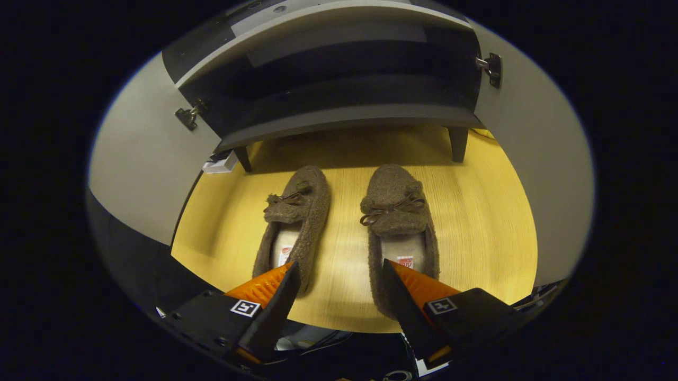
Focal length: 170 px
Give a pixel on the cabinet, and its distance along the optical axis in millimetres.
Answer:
(339, 105), 232 millimetres
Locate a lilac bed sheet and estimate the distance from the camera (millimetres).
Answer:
I can't find the lilac bed sheet in this picture.
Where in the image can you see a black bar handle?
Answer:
I don't see any black bar handle in this image.
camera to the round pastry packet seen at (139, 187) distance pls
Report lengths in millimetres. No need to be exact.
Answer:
This photo doesn't show any round pastry packet.
